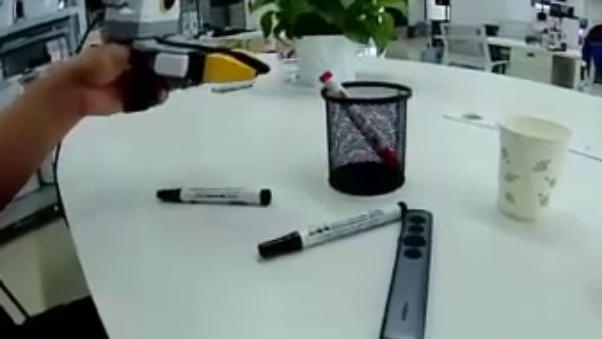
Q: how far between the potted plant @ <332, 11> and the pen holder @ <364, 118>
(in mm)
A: Approximately 530 mm
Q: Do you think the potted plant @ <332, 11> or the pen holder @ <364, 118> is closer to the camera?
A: The pen holder
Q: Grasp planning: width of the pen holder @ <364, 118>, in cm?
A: Approximately 7.6 cm
